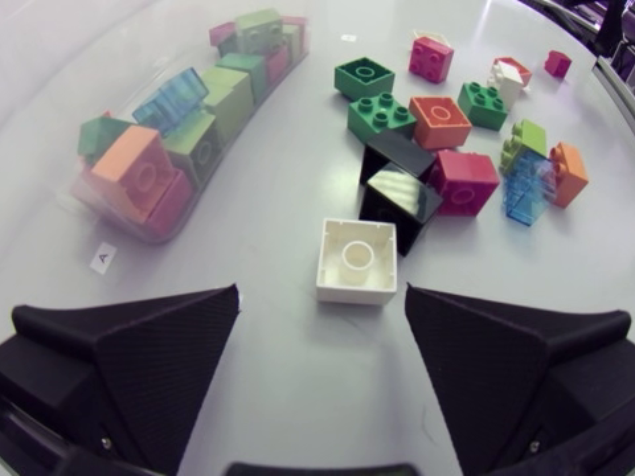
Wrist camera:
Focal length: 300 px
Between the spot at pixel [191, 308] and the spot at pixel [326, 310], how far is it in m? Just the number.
0.068
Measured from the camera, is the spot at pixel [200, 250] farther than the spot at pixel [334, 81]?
Nope
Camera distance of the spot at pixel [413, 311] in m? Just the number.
0.109
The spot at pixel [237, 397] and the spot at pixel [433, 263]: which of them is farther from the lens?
spot at pixel [433, 263]
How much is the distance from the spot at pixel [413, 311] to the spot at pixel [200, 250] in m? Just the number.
0.106
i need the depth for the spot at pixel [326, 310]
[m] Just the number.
0.132
